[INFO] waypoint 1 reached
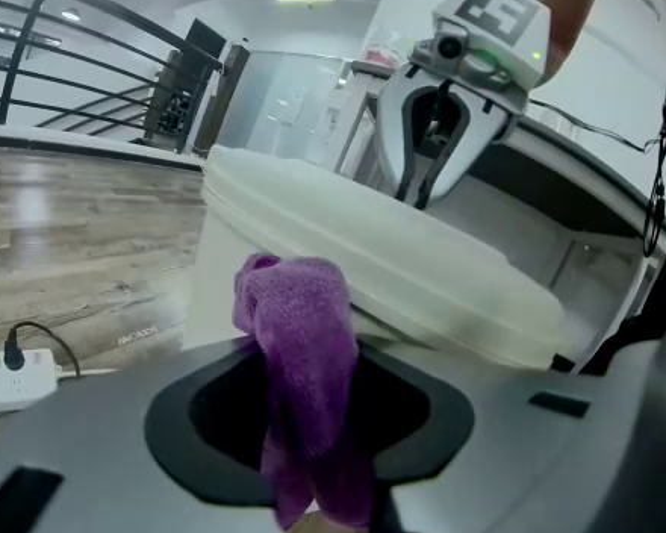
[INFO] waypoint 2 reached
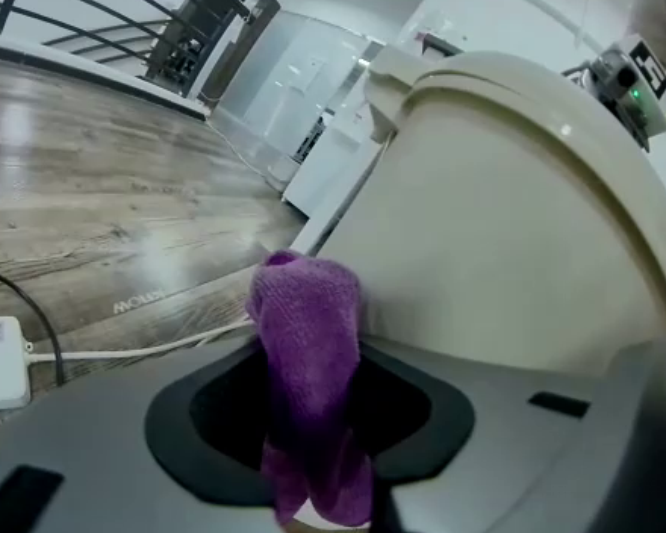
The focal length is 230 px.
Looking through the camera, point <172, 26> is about 130.9cm away.
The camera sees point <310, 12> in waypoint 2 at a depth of 244.7cm.
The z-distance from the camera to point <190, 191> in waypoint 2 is 58.0cm.
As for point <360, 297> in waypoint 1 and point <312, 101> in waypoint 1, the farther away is point <312, 101> in waypoint 1.
